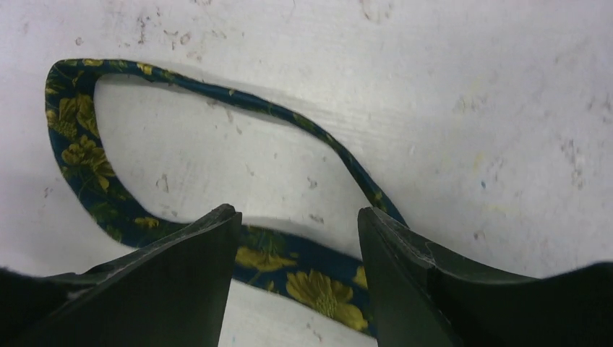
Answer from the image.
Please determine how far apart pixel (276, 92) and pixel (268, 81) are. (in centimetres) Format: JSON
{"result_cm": 1.0}
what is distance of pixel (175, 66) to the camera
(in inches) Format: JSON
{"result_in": 9.4}
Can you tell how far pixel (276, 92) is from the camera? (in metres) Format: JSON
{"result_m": 0.222}
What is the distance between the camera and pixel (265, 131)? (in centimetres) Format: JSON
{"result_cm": 22.4}
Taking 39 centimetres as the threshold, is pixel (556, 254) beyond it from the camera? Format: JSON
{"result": false}
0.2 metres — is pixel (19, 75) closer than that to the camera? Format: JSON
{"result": false}
